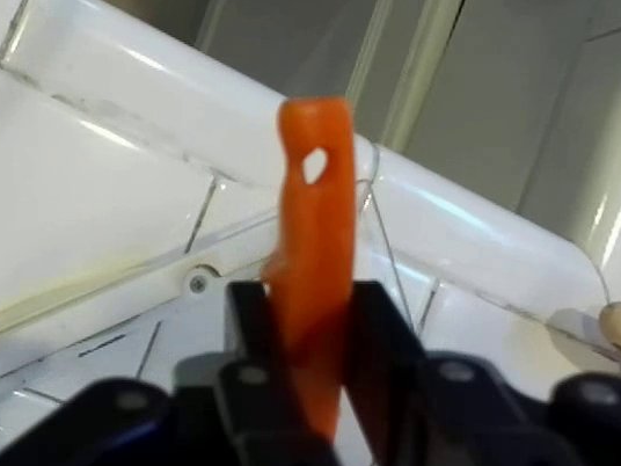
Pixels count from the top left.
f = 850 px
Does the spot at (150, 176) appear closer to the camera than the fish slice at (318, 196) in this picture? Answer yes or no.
no

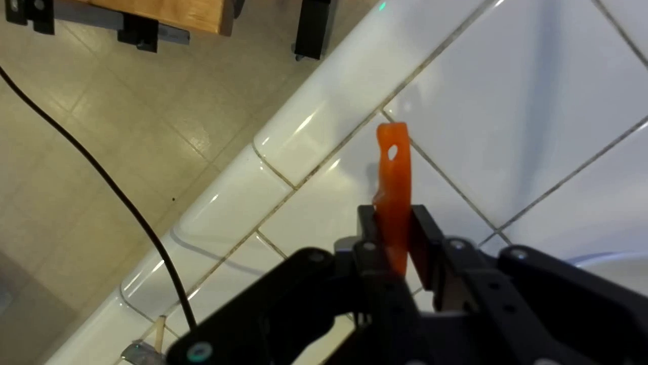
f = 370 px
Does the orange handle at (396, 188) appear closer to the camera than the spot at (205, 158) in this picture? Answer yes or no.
yes

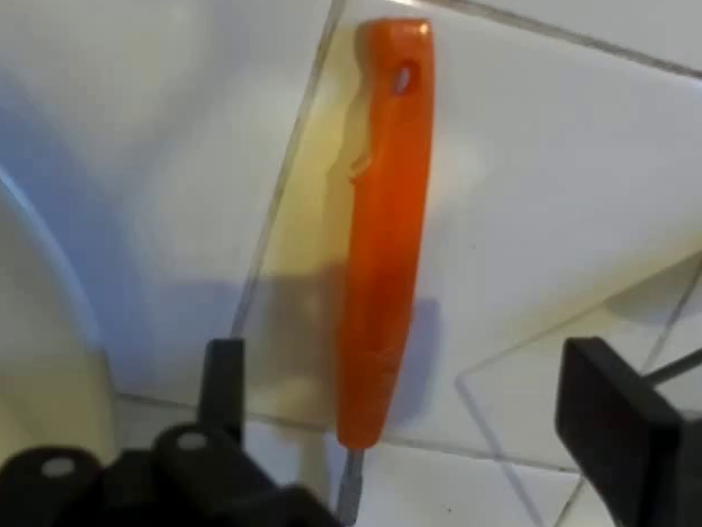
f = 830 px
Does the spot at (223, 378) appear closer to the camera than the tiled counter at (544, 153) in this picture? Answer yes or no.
yes

